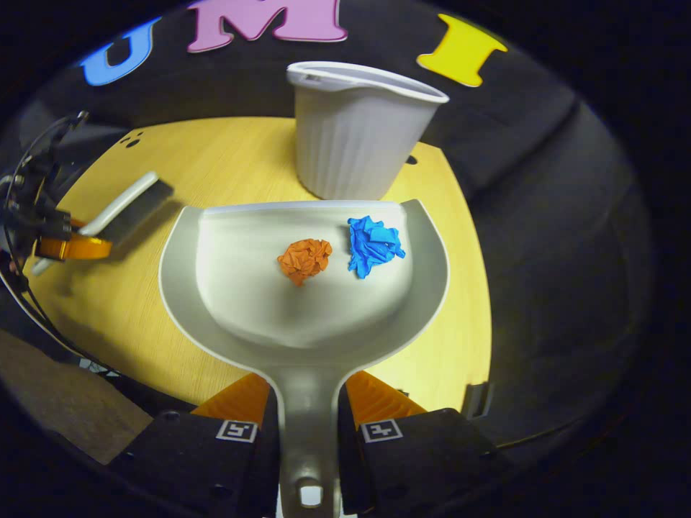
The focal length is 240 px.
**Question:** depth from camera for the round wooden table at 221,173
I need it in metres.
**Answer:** 0.312 m.

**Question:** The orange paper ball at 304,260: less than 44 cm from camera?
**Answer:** Yes.

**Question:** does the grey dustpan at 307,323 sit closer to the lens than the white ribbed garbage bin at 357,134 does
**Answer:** Yes.

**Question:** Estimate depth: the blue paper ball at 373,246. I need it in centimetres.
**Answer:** 18.4 cm.

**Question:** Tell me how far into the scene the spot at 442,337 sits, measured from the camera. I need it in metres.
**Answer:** 0.254 m.

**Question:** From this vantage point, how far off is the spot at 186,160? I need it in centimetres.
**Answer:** 31.5 cm.

